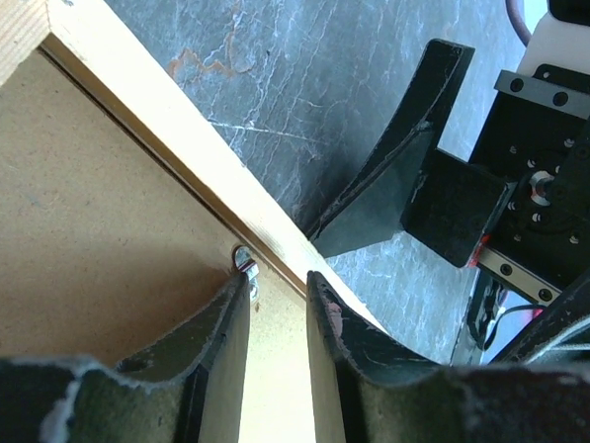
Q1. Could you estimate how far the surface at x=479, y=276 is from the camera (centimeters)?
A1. ~48.6 cm

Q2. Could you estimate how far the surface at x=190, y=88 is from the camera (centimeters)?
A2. ~13.9 cm

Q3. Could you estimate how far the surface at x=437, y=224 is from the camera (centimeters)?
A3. ~22.4 cm

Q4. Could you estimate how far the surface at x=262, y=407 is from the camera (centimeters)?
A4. ~17.4 cm

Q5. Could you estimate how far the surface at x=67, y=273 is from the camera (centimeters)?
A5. ~10.2 cm

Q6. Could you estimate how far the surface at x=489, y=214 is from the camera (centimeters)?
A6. ~20.1 cm

